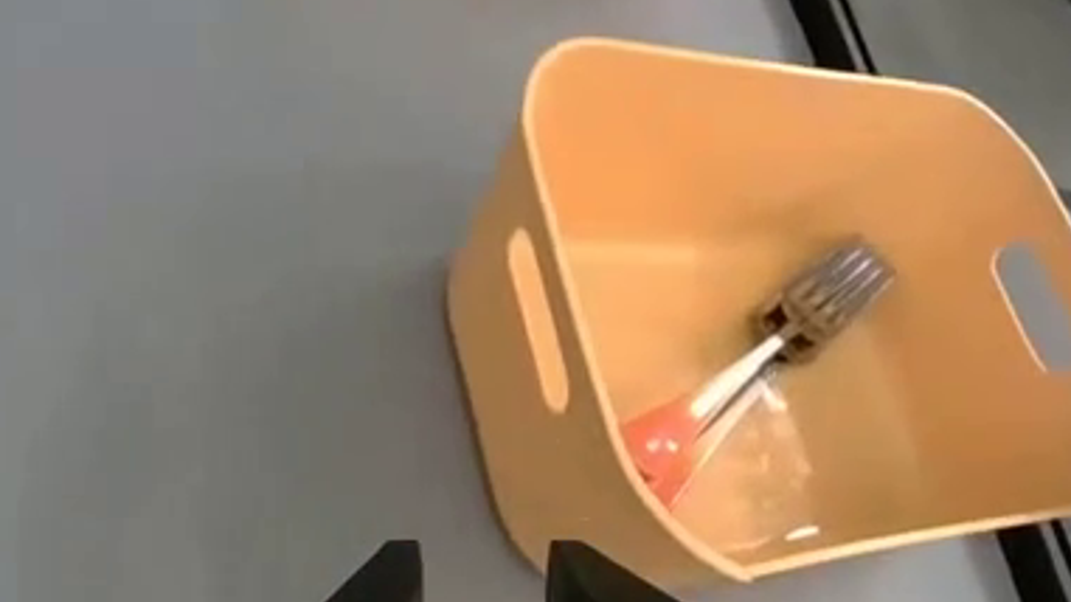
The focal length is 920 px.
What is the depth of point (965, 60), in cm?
224.8
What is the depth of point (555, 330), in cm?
22.2
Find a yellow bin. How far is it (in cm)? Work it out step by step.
Position in the image: (692, 167)
Edges: (750, 63), (846, 554)
Apparent size = √((846 - 750)² + (554 - 63)²) = 500 px
Physical size ≈ 15.9 cm
Distance = focal length · physical size / apparent size = 920 · 15.9 / 500 = 29.3 cm
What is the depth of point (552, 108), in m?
0.247
